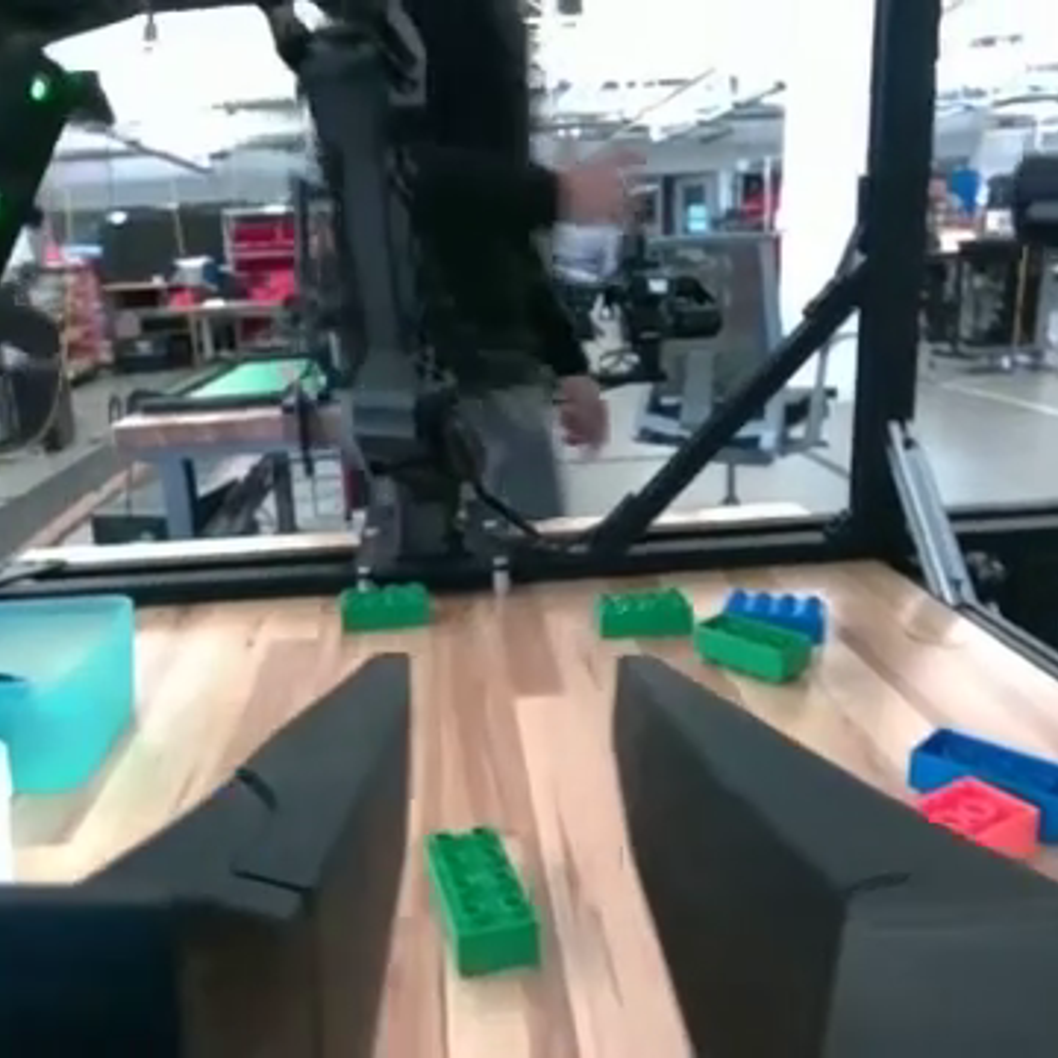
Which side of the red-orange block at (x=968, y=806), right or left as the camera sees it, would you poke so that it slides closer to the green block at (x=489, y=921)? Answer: right
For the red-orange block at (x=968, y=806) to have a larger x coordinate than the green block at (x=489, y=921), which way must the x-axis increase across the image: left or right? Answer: right
